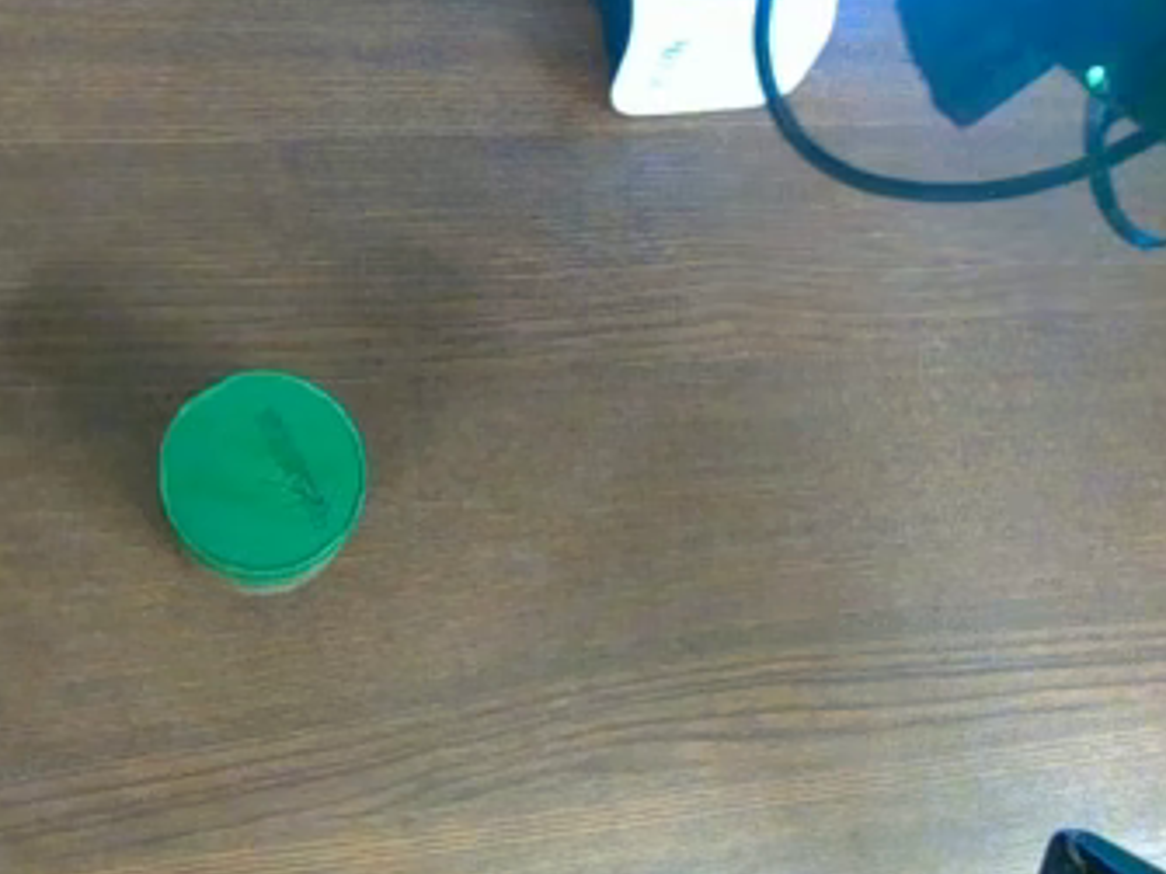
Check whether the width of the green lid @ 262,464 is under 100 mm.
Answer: Yes
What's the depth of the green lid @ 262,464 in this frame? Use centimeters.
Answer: 36.3
